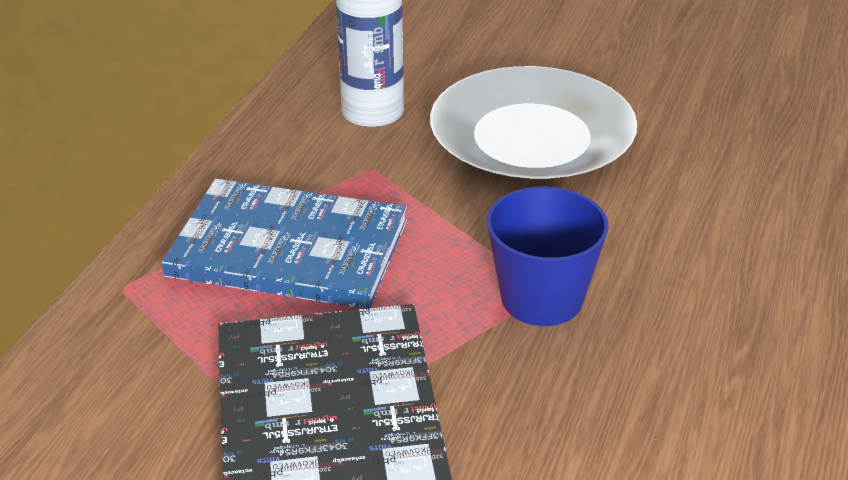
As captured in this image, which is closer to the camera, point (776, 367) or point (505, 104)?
point (776, 367)

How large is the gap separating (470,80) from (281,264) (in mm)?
317

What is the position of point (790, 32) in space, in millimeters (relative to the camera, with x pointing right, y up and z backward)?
(386, 219, -1346)

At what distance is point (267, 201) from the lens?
1088 millimetres

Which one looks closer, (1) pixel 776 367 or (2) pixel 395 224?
(1) pixel 776 367

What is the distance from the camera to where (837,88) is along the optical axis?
125.8 centimetres

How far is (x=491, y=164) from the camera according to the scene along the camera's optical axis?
1136 millimetres

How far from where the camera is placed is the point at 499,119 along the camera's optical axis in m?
1.208

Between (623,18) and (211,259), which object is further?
(623,18)

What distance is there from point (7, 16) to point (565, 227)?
2.601 meters

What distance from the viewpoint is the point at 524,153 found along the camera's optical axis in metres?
1.164

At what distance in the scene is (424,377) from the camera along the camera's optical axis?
0.918m

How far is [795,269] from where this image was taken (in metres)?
1.038

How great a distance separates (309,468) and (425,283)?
0.224 meters

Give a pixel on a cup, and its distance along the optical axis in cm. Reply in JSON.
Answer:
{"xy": [546, 235], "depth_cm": 101.5}

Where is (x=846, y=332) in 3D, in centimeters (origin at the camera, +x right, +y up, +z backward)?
(32.4, -7.1, -97.8)

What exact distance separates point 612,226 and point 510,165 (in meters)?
0.117

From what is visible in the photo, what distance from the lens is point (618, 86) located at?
126.2 cm
